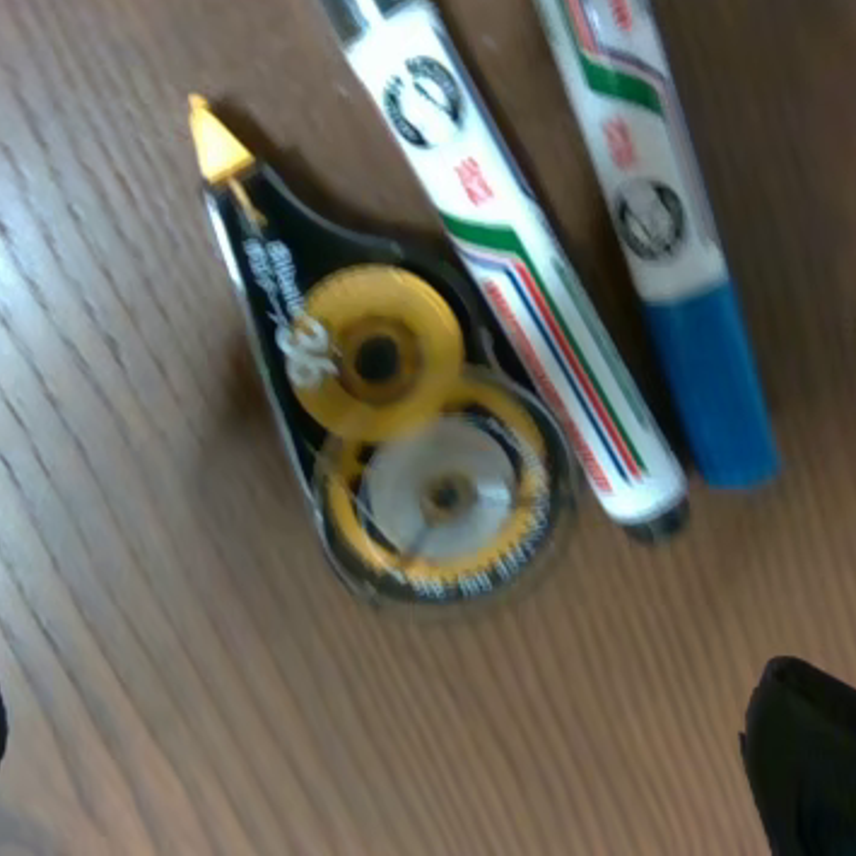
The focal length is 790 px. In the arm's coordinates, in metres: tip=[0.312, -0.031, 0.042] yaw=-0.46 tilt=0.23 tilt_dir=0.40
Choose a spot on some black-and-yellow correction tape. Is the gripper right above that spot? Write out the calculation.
Black-and-yellow correction tape: pixel (428, 449)
Where the gripper would land: (322, 538)
Error right in the image ≈ 0.018 m
Error up in the image ≈ 0.016 m
Image right, in the arm's axes = (cos(yaw), sin(yaw)) = (cos(-0.46), sin(-0.46)) = (0.896, -0.444)
Image up, in the arm's axes = (-sin(yaw), cos(yaw)) = (0.444, 0.896)
Move = error right × image right + error up × image up = 0.018 × (0.896, -0.444) + 0.016 × (0.444, 0.896) = (0.023, 0.006) m
Target = tip + move = (0.312, -0.031) + (0.023, 0.006) = (0.335, -0.025) m
Length of the move = √(0.023² + 0.006²) = 0.024 m
Lined up (within 0.02 m)? 0.024 ≥ 0.02, so no
